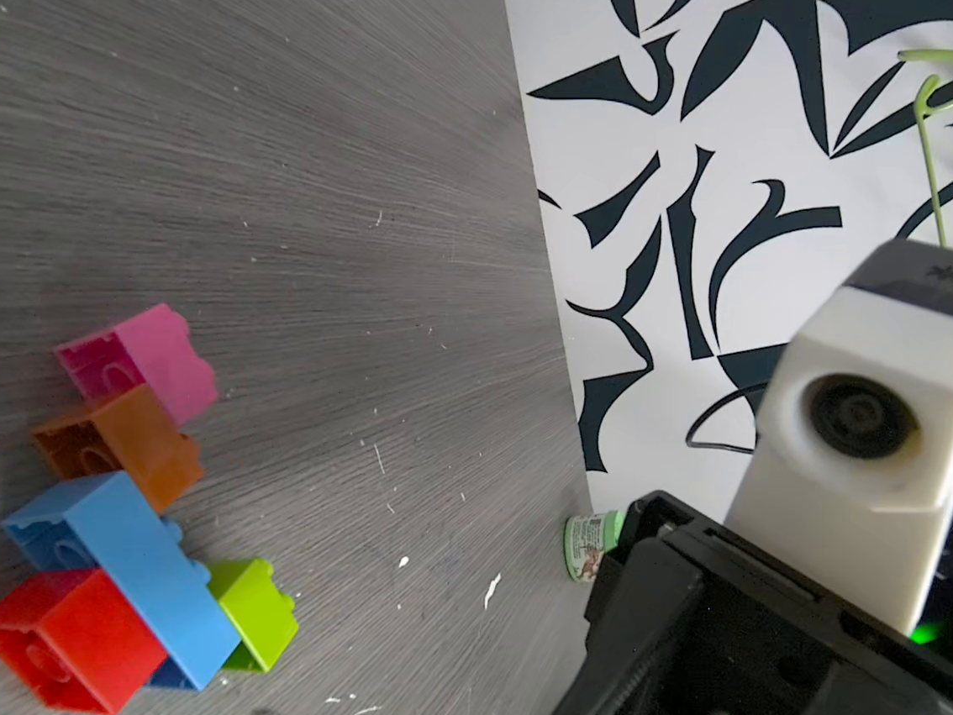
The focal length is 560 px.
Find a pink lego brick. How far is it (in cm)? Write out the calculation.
Pixel: (133, 354)
Endpoints: (87, 399), (196, 354)
Apparent size = √((196 - 87)² + (399 - 354)²) = 118 px
Physical size ≈ 3.6 cm
Distance from the camera = focal length · physical size / apparent size = 560 · 3.6 / 118 = 17.1 cm
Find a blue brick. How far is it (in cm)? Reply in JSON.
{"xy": [88, 522], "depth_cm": 14.5}
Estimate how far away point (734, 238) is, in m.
0.61
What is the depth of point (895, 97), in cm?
53.0
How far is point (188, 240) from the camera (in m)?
0.22
